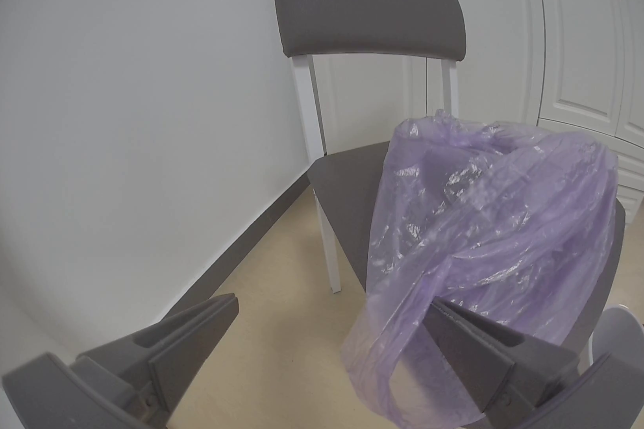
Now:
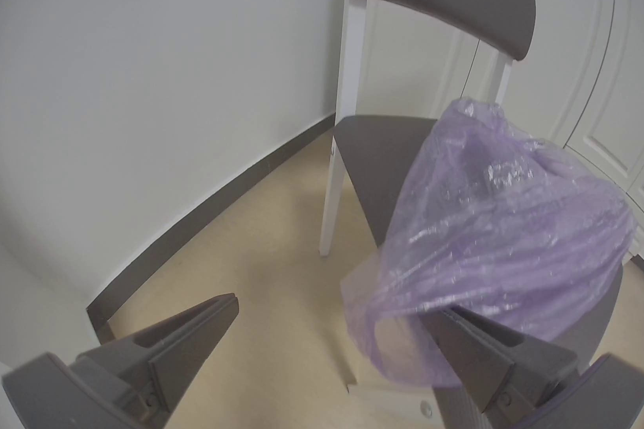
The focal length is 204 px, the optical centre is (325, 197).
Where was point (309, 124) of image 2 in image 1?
[300, 171]
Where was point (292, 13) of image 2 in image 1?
[259, 78]
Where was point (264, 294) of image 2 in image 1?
[287, 340]
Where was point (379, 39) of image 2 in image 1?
[339, 81]
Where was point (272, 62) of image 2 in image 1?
[252, 125]
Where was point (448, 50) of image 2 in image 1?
[402, 72]
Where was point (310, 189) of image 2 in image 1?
[313, 232]
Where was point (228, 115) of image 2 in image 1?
[222, 180]
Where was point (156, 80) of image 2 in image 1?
[152, 160]
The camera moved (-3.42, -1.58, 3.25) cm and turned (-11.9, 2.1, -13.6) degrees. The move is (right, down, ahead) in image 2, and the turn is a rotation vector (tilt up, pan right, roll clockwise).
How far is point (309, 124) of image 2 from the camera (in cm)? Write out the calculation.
Match in image 1: (300, 171)
Lens distortion: small
Without the rotation = (300, 171) rotated by (11.9, -2.1, 13.6) degrees = (303, 120)
Shift in x = 303 − 309 = -6 px, too small to triangulate
Estimated depth ≈ 98.6 cm
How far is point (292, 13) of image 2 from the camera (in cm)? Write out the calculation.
Match in image 1: (259, 78)
Lens distortion: too large to triangulate
Estimated depth ≈ 57.1 cm
